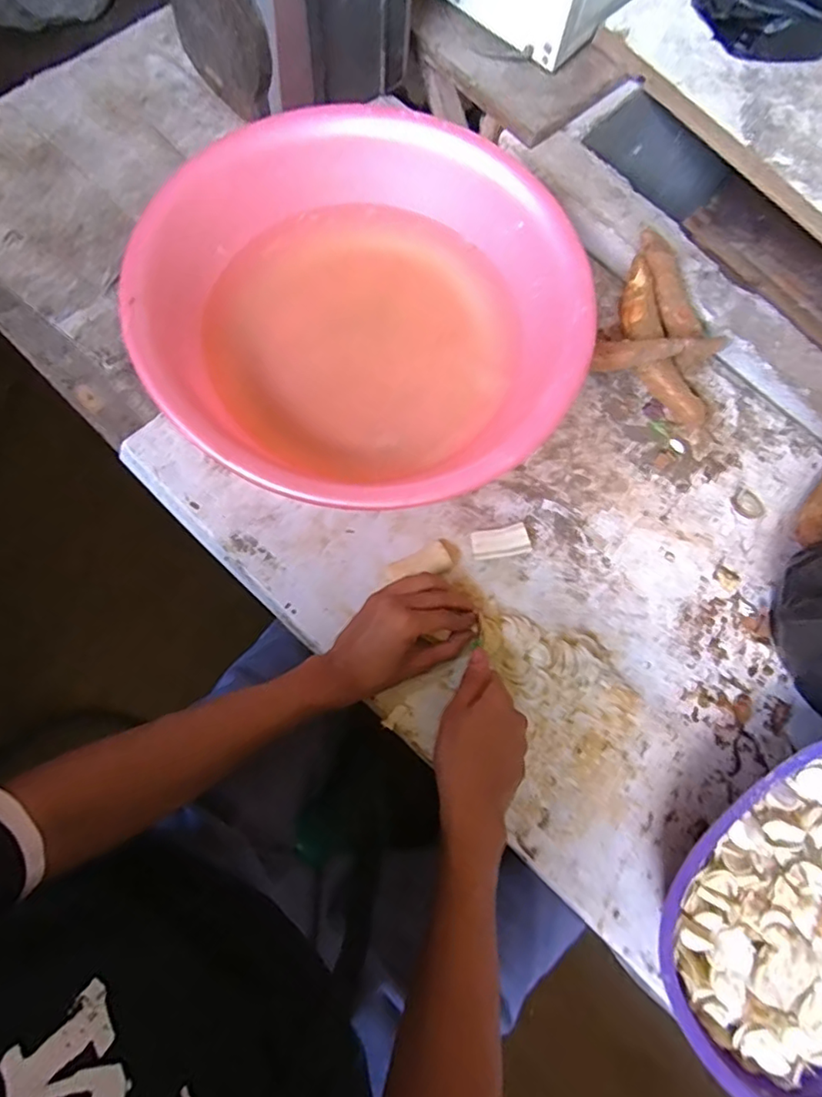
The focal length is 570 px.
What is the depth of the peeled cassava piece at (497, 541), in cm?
57.2
